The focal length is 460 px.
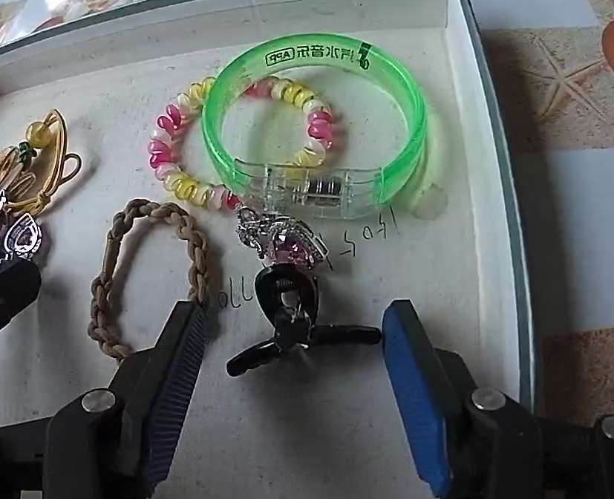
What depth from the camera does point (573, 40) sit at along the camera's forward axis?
0.161 metres

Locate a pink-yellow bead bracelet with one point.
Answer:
(192, 168)

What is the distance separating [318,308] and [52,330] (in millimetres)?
103

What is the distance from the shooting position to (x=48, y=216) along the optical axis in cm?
17.7

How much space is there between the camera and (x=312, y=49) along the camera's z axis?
164 millimetres

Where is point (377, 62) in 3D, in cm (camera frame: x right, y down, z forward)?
(2.7, -6.9, 15.8)

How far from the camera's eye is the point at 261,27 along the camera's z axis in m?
0.185

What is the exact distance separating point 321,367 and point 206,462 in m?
0.047

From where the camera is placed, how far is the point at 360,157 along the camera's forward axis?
15.8 centimetres

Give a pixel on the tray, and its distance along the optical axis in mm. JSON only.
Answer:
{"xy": [497, 138], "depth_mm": 118}

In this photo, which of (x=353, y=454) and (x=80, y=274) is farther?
(x=80, y=274)

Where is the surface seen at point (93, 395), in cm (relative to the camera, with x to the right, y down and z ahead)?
(-4.0, 2.9, 7.8)

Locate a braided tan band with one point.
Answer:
(148, 272)

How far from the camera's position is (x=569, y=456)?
0.069m

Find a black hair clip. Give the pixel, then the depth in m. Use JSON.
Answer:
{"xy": [292, 324], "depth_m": 0.123}

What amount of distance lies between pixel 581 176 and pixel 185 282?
144 millimetres

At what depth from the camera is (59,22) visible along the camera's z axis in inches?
9.82

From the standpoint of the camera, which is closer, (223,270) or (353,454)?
(353,454)

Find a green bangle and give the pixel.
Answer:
[315,123]

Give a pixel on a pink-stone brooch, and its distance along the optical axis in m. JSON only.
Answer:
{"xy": [281, 242], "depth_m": 0.138}

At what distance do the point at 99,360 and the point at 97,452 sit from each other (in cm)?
9.0

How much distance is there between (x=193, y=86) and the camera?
6.94 inches

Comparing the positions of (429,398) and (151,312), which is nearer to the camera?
(429,398)
